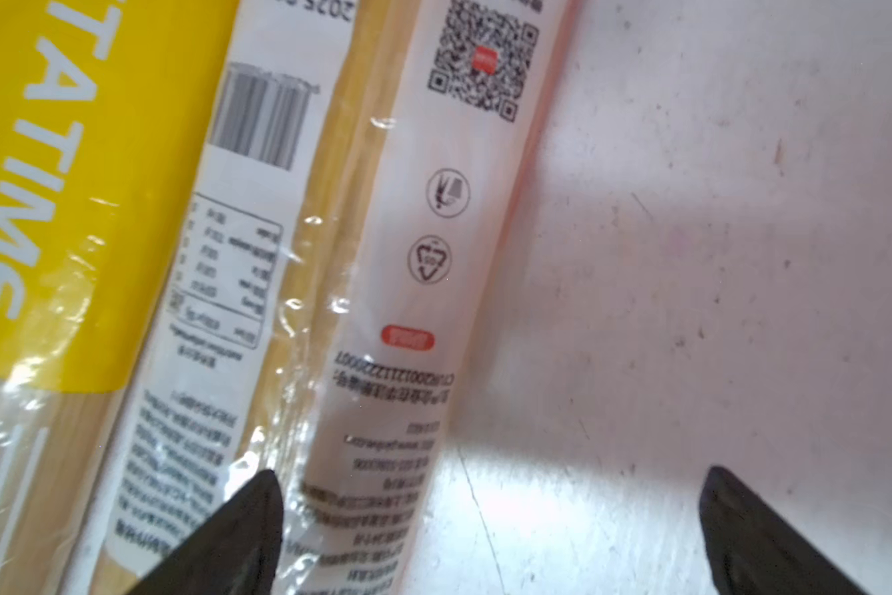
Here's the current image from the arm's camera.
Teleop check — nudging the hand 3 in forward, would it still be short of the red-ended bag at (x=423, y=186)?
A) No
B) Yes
A
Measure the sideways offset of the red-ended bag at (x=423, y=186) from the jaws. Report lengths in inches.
0.5 in left
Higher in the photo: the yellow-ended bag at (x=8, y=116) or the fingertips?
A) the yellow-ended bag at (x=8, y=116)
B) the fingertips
A
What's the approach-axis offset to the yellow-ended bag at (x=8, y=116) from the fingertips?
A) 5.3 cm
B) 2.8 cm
A
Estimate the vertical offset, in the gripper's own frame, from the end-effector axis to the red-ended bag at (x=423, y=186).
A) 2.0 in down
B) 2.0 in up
B
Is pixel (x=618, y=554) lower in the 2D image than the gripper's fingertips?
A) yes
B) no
A
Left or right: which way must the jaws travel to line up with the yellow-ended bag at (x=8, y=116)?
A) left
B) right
A
